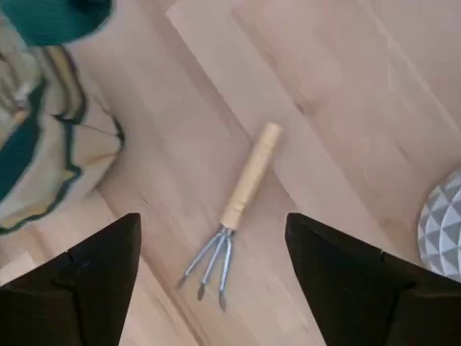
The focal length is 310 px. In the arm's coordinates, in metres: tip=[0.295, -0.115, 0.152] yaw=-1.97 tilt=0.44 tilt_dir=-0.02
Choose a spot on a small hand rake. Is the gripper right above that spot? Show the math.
Small hand rake: at (233, 214)
Going straight down, the gripper lands at: (231, 209)
Offset right in the picture ≈ 0.002 m
Offset up in the picture ≈ -0.005 m
Picture right, in the arm's axes = (cos(yaw), sin(yaw)) = (cos(-1.97), sin(-1.97)) = (-0.389, -0.921)
Picture up, in the arm's axes = (-sin(yaw), cos(yaw)) = (0.921, -0.389)
Move = offset right × picture right + offset up × picture up = 0.002 × (-0.389, -0.921) + (-0.005) × (0.921, -0.389) = (-0.005, 0.000) m
New position = tip + move = (0.295, -0.115) + (-0.005, 0.000) = (0.290, -0.115) m
Length of the move = √((-0.005)² + 0.000²) = 0.005 m
Lined up (within 0.02 m)? 0.005 < 0.02, so yes
